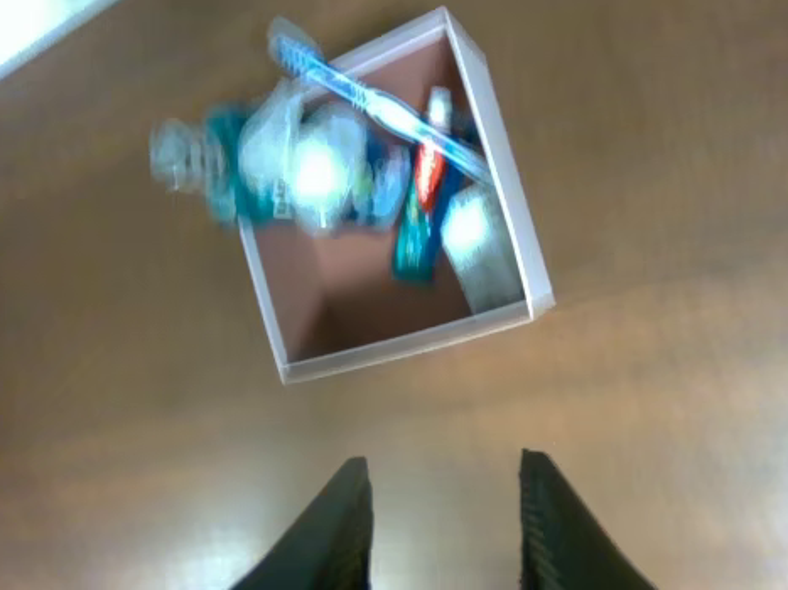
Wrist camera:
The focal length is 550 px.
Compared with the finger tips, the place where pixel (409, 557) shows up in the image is lower.
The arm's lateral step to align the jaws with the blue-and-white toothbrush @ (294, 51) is 9.3 cm left.
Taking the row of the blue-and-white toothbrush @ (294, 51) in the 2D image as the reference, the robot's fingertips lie below it.
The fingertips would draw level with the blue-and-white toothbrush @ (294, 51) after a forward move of 32.5 cm.
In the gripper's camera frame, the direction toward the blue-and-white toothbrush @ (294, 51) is up.
